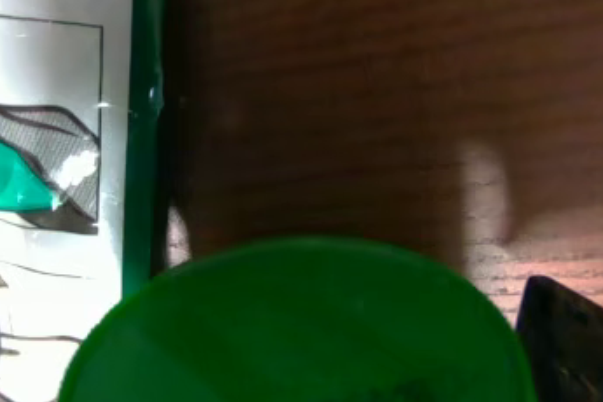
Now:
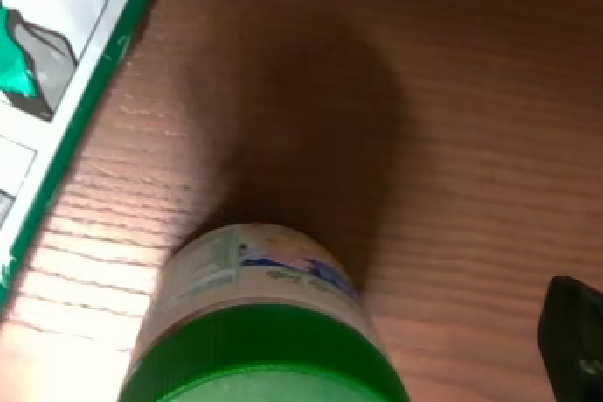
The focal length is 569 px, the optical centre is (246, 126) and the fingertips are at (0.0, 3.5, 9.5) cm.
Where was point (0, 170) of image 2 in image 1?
[55, 312]
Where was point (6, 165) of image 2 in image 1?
[59, 304]
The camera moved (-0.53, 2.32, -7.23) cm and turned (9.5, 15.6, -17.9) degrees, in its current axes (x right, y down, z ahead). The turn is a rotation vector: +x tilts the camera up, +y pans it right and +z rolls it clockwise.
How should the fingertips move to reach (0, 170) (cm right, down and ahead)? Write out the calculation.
Match in image 1: (55, 312)
Lens distortion: small
With the camera's turn undone = (55, 312) rotated by (-9.5, -15.6, 17.9) degrees = (-241, 350)
Parallax in x = -241 - 0 = -241 px
Pixels from centre = -241 - 246 = -487 px
Depth = (focal length * move right - pixels from centre * move ahead) / parallax = (569 * (-0.53) - (-487) * (-7.23)) / (-241) = (-301.57 - 3521.01) / (-241) = -3822.58 / (-241) = 15.9 cm
Right of the camera = (x - centre x) * depth / focal length = (0 - 246) * 15.9 / 569 = -6.9 cm
Down from the camera = (y - centre y) * depth / focal length = (170 - 126) * 15.9 / 569 = 1.2 cm
Offset = (right, down, depth) - fingertips = (-6.9, 1.2, 15.9) - (0.0, 3.5, 9.5) = (-6.9, -2.3, 6.4) cm
Between the fingers? no
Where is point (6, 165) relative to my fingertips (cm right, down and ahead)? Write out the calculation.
Match in image 1: (59, 304)
Lens distortion: small
With the camera's turn undone = (59, 304) rotated by (-9.5, -15.6, 17.9) degrees = (-231, 341)
Parallax in x = -231 - 6 = -237 px
Pixels from centre = -231 - 246 = -477 px
Depth = (focal length * move right - pixels from centre * move ahead) / parallax = (569 * (-0.53) - (-477) * (-7.23)) / (-237) = (-301.57 - 3448.71) / (-237) = -3750.28 / (-237) = 15.8 cm
Right of the camera = (x - centre x) * depth / focal length = (6 - 246) * 15.8 / 569 = -6.7 cm
Down from the camera = (y - centre y) * depth / focal length = (165 - 126) * 15.8 / 569 = 1.1 cm
Offset = (right, down, depth) - fingertips = (-6.7, 1.1, 15.8) - (0.0, 3.5, 9.5) = (-6.7, -2.4, 6.3) cm
Between the fingers? no
